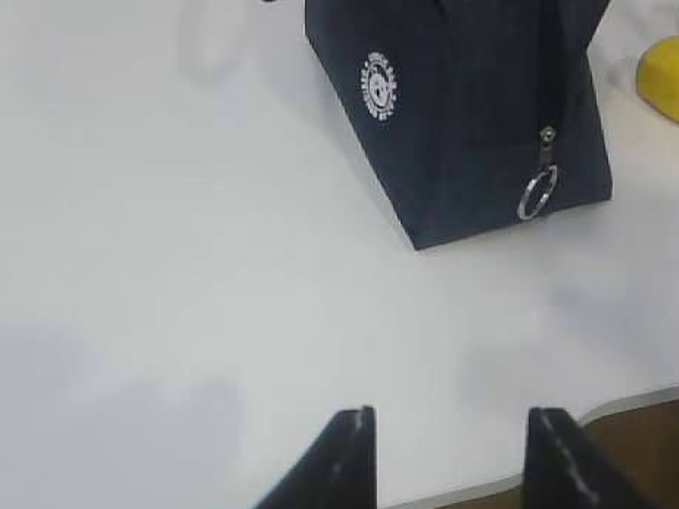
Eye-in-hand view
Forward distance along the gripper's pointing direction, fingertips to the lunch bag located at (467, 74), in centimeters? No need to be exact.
22cm.
